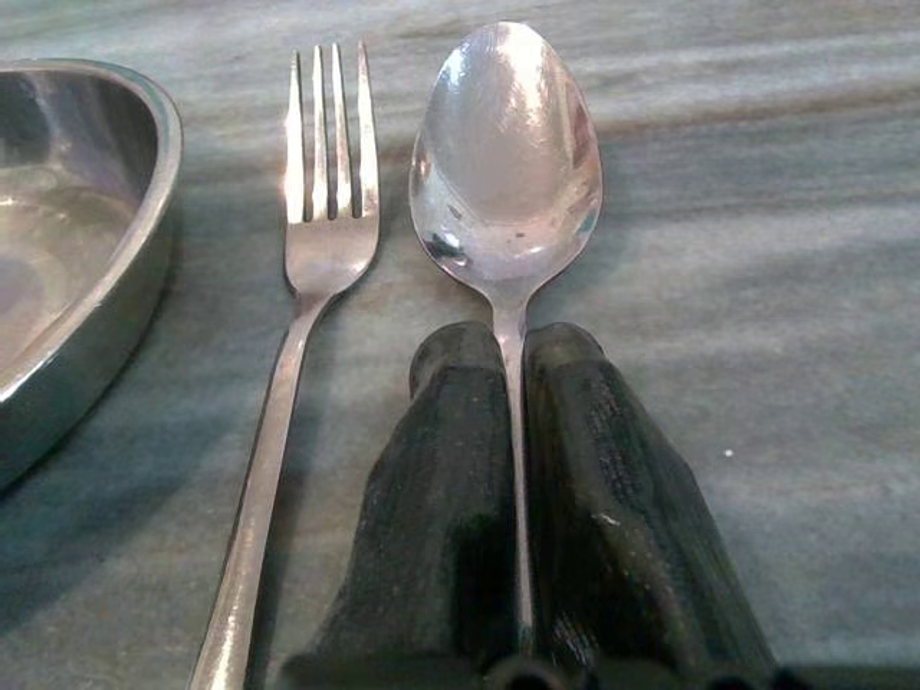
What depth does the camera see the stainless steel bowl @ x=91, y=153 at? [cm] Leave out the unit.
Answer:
15.2
